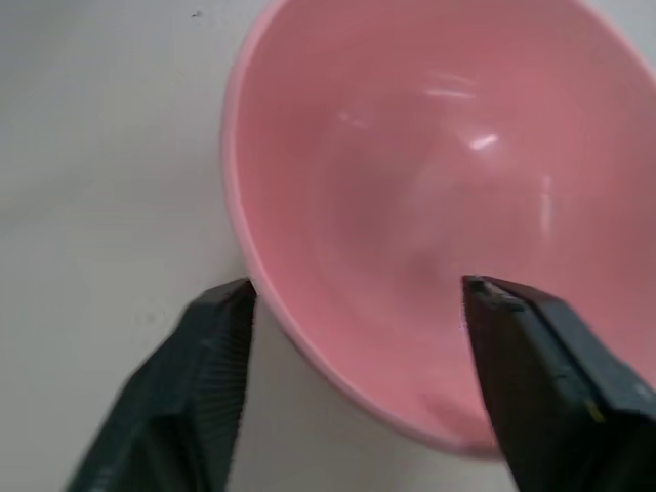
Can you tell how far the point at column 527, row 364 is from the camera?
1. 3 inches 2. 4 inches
1. 3 inches
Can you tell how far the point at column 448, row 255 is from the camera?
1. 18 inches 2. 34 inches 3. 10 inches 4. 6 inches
4. 6 inches
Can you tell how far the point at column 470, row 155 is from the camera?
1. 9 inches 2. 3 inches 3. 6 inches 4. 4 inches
3. 6 inches
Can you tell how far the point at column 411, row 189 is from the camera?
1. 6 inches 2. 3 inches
1. 6 inches
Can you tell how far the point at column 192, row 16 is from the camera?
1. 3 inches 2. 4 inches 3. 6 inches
3. 6 inches
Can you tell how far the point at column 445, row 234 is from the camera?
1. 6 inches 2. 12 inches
1. 6 inches
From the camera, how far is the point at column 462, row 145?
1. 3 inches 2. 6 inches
2. 6 inches
